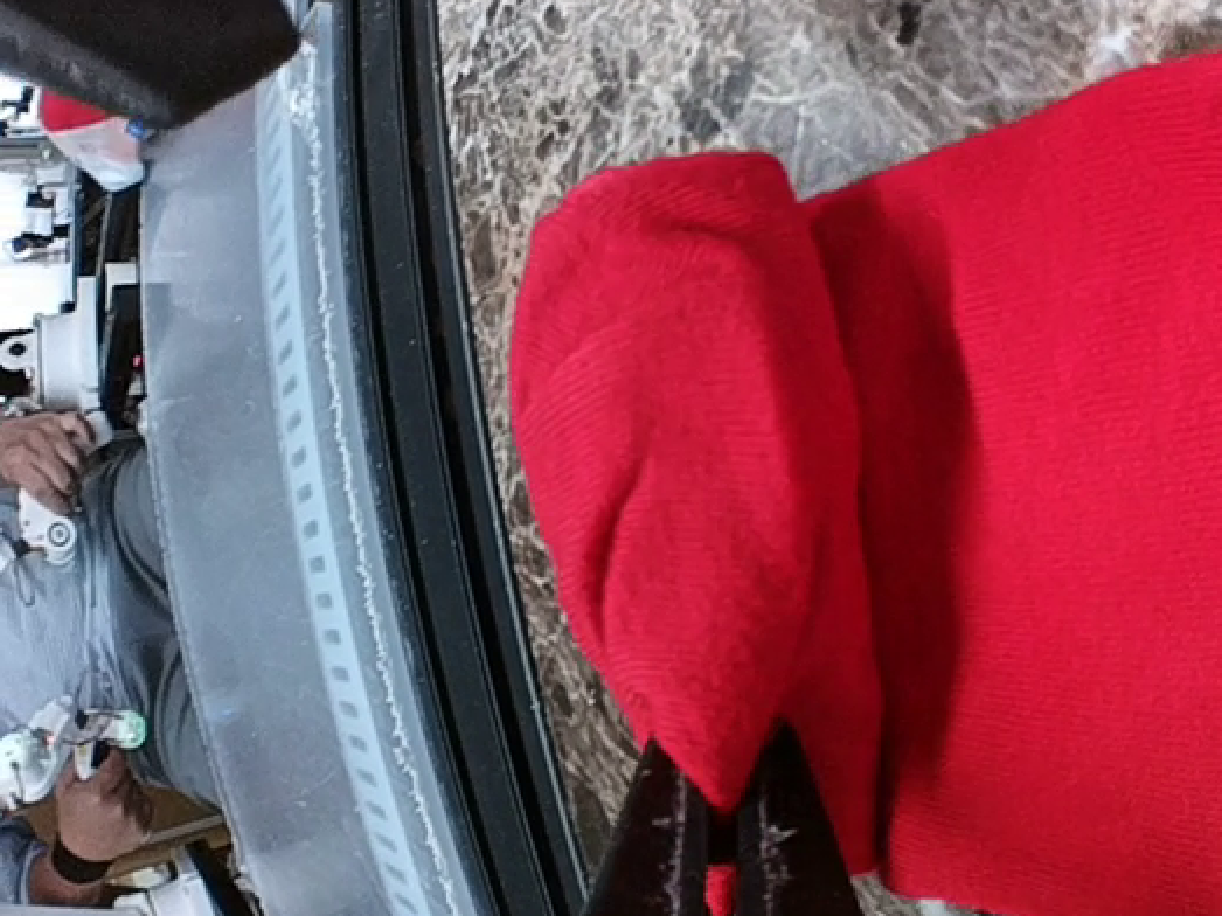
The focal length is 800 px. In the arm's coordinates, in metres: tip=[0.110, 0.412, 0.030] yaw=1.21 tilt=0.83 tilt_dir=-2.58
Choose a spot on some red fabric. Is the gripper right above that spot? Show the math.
Red fabric: pixel (1038, 466)
Going straight down, the gripper lands at: (811, 725)
Offset right in the picture ≈ 0.027 m
Offset up in the picture ≈ 0.034 m
Picture right, in the arm's axes = (cos(yaw), sin(yaw)) = (cos(1.21), sin(1.21)) = (0.353, 0.936)
Picture up, in the arm's axes = (-sin(yaw), cos(yaw)) = (-0.936, 0.353)
Move = offset right × picture right + offset up × picture up = 0.027 × (0.353, 0.936) + 0.034 × (-0.936, 0.353) = (-0.022, 0.037) m
Goal = tip + move = (0.110, 0.412) + (-0.022, 0.037) = (0.088, 0.449) m
Distance to move = √((-0.022)² + 0.037²) = 0.043 m
Lined up (within 0.02 m)? 0.043 ≥ 0.02, so no
